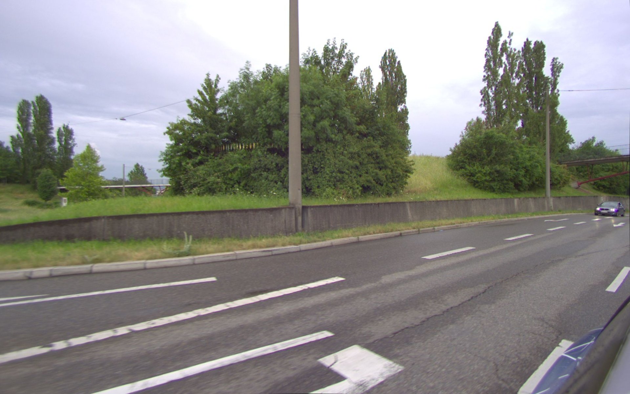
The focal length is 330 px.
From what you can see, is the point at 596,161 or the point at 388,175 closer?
the point at 388,175

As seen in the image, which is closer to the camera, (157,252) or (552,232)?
(157,252)

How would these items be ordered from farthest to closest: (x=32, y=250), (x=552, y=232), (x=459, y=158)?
(x=459, y=158)
(x=552, y=232)
(x=32, y=250)

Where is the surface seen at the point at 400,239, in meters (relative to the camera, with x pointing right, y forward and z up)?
(3.22, 11.73, -1.59)

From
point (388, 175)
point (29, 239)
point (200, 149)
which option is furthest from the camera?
point (200, 149)

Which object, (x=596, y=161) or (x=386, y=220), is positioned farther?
(x=596, y=161)

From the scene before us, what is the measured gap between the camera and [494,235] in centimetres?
1285

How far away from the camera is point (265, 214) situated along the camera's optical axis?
34.3ft

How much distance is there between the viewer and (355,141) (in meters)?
17.1

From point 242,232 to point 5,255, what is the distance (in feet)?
18.0

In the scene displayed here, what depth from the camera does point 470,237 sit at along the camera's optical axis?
39.3ft

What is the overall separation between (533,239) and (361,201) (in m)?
6.54

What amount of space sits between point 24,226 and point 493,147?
96.0ft

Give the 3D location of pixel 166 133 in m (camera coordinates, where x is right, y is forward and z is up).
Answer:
(-7.92, 17.95, 3.14)

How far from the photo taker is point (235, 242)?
9.16 metres

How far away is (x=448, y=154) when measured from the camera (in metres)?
33.5

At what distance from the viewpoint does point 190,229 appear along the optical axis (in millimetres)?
9387

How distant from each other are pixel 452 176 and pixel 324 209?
57.9 feet

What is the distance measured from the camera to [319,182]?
15550 millimetres

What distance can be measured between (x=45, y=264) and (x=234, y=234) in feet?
14.5

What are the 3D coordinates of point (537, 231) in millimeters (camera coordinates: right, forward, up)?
(10054, 14445, -1649)

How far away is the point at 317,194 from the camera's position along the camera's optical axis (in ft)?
51.0

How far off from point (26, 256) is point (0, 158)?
93939 mm
